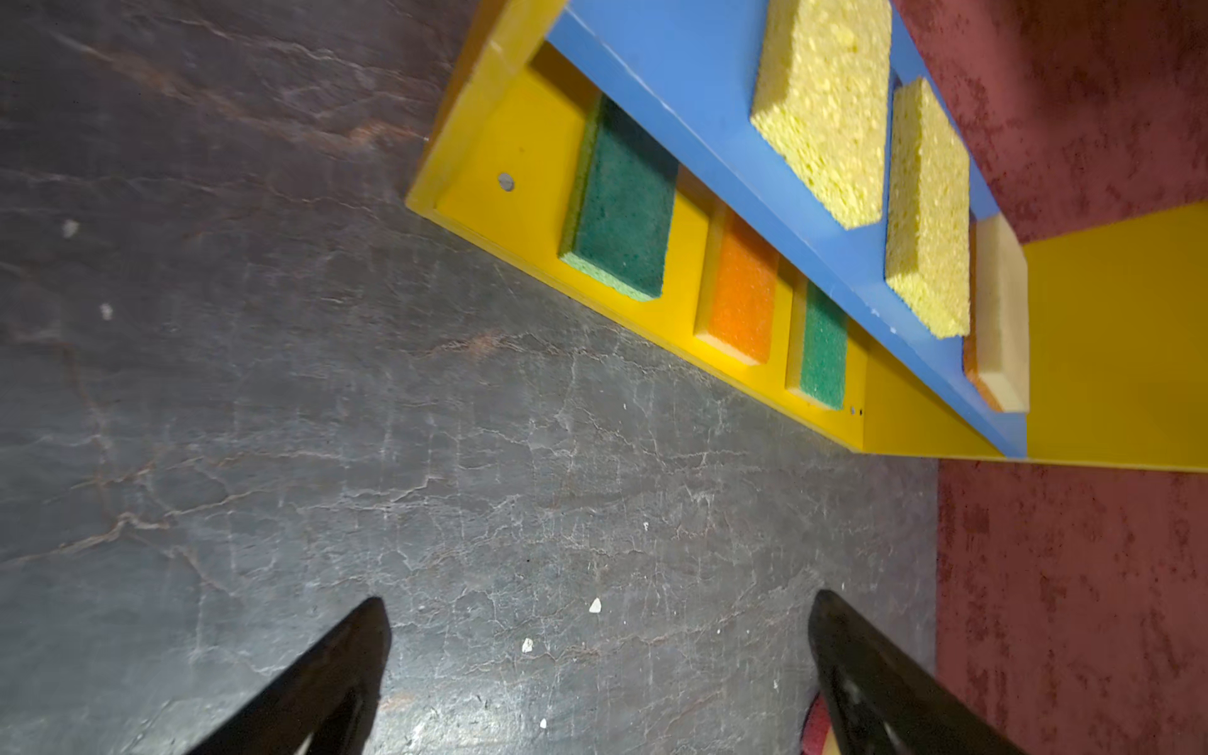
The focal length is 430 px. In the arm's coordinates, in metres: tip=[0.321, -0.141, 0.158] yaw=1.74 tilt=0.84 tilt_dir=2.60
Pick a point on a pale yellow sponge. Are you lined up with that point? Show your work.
Pale yellow sponge: pixel (820, 111)
Where the gripper would land if lowered vertically: (419, 517)
Gap right in the image: about 0.097 m
Gap up in the image: about 0.152 m
Image right, in the arm's axes = (cos(yaw), sin(yaw)) = (cos(1.74), sin(1.74)) = (-0.168, 0.986)
Image up, in the arm's axes = (-sin(yaw), cos(yaw)) = (-0.986, -0.168)
Move = gap right * image right + gap up * image up = 0.097 * (-0.168, 0.986) + 0.152 * (-0.986, -0.168) = (-0.166, 0.070) m
Target = tip + move = (0.321, -0.141) + (-0.166, 0.070) = (0.155, -0.071) m
Distance to move = sqrt((-0.166)^2 + 0.070^2) = 0.180 m
Lined up (within 0.02 m)? 0.180 >= 0.02, so no
